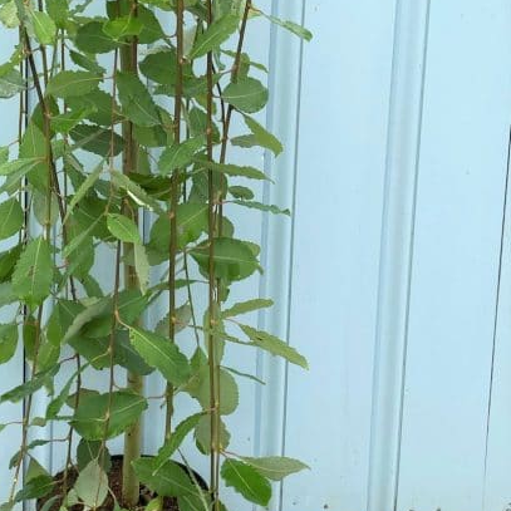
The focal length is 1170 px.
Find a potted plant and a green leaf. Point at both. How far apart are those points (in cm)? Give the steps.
Potted plant: at (127, 148), depth ~ 193.2 cm
Green leaf: at (104, 411), depth ~ 186.8 cm
Difference in the image plane ~ 42.1 cm
Depth difference = 193.2 - 186.8 = 6.4 cm
Straight-line distance = sqrt(difference in the image plane**2 + depth difference**2) = sqrt(42.1**2 + 6.4**2) = 42.6 cm
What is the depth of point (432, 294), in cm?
233.7
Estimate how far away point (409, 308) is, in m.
2.340
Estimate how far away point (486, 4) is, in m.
2.269
